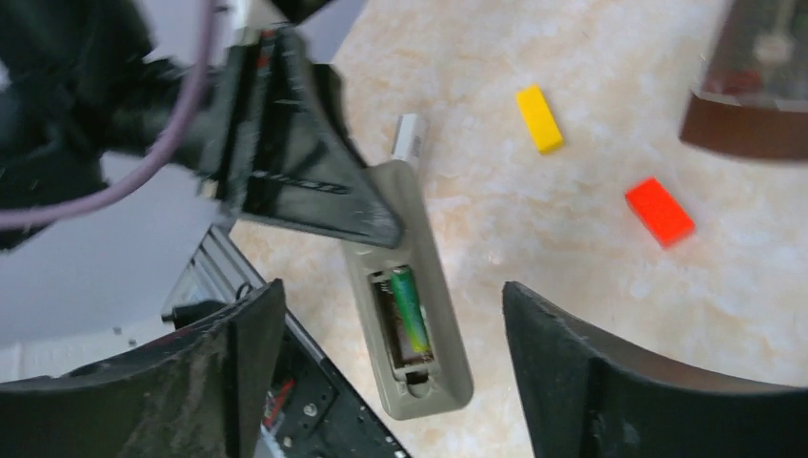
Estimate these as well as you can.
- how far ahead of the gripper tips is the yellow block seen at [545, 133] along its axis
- 25.2 cm.
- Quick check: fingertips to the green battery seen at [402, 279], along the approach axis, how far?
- 3.5 cm.
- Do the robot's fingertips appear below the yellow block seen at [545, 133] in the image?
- Yes.
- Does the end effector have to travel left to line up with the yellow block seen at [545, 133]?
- No.
